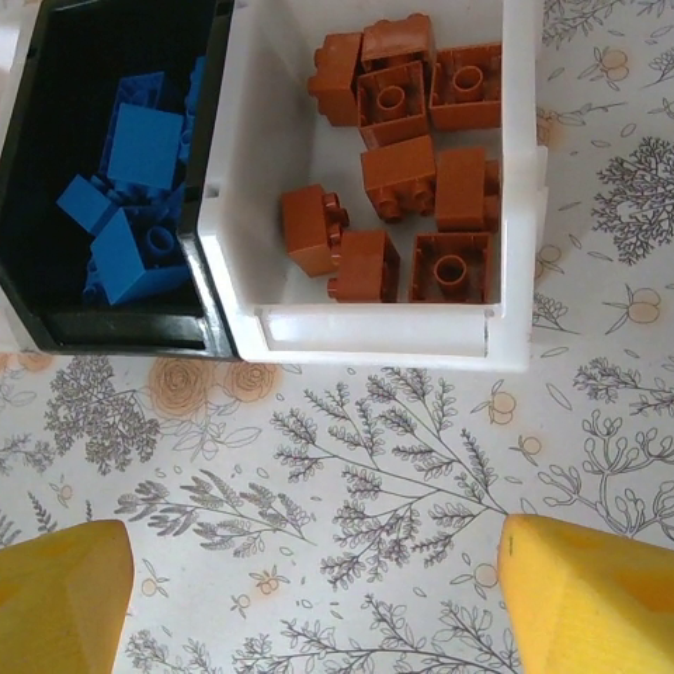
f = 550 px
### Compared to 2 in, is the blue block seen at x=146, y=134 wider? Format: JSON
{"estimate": false}

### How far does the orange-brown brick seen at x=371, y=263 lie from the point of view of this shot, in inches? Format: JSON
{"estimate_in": 9.0}

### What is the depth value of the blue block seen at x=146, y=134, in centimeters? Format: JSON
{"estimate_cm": 27.1}

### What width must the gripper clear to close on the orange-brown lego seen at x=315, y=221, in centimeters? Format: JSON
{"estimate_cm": 2.7}

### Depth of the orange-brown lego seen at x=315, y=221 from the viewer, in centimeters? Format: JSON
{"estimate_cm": 24.4}

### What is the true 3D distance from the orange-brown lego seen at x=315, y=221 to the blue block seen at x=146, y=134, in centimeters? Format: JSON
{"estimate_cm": 10.0}

